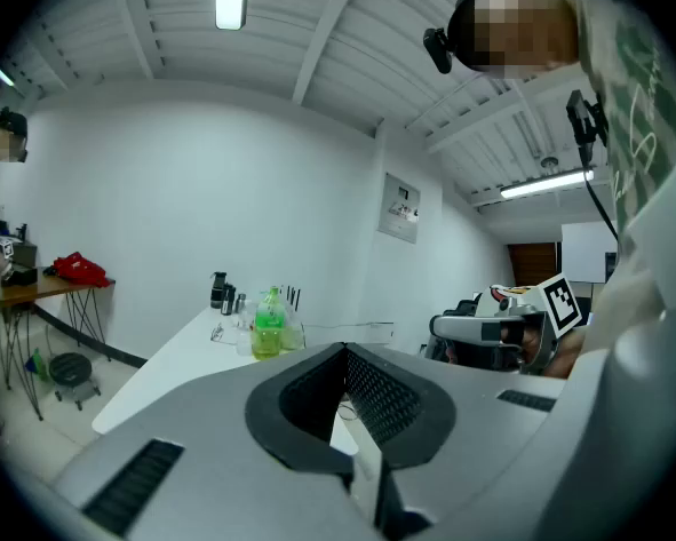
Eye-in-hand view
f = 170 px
Range to the spot at (303, 168) (meters)? Answer in JSON.
Answer:
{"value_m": 1.37}
Range to the spot at (279, 135) (meters)? Answer in JSON.
Answer:
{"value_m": 1.26}
Range to the spot at (273, 312) (meters)? Answer in JSON.
Answer:
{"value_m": 0.64}
Range to the spot at (251, 328) (meters)? Answer in JSON.
Answer:
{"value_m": 0.64}
Range to the spot at (410, 222) (meters)? Answer in JSON.
Answer:
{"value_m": 1.58}
Range to the spot at (374, 175) (meters)? Answer in JSON.
Answer:
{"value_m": 1.53}
